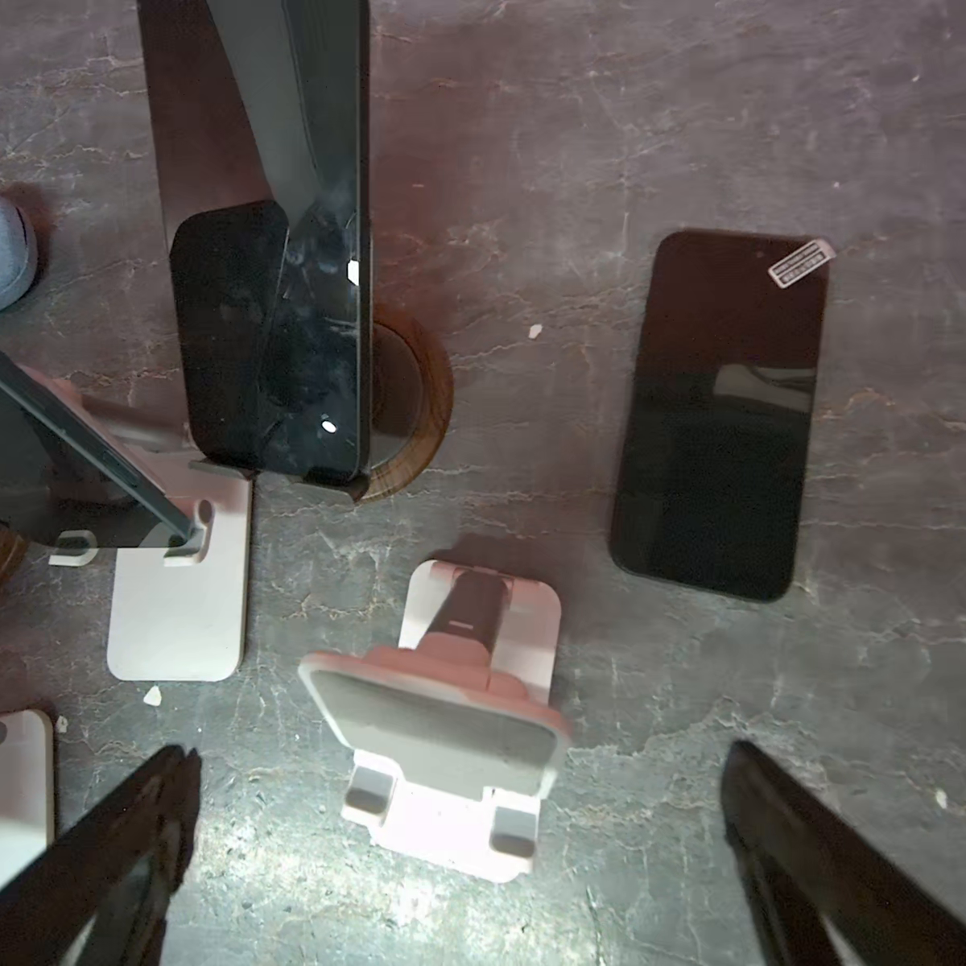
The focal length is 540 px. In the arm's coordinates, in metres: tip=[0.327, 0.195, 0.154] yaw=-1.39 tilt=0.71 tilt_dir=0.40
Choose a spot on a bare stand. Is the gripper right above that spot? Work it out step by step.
Bare stand: pixel (438, 727)
Spot straight below the gripper: (466, 738)
Gap right in the image ~ -0.007 m
Gap up in the image ~ 0.001 m
Image right, in the arm's axes = (cos(yaw), sin(yaw)) = (cos(-1.39), sin(-1.39)) = (0.180, -0.984)
Image up, in the arm's axes = (-sin(yaw), cos(yaw)) = (0.984, 0.180)
Move = gap right * image right + gap up * image up = -0.007 * (0.180, -0.984) + 0.001 * (0.984, 0.180) = (0.000, 0.007) m
Goal = tip + move = (0.327, 0.195) + (0.000, 0.007) = (0.327, 0.202) m
Distance to move = sqrt(0.000**2 + 0.007**2) = 0.007 m
Lined up (within 0.02 m)? 0.007 < 0.02, so yes
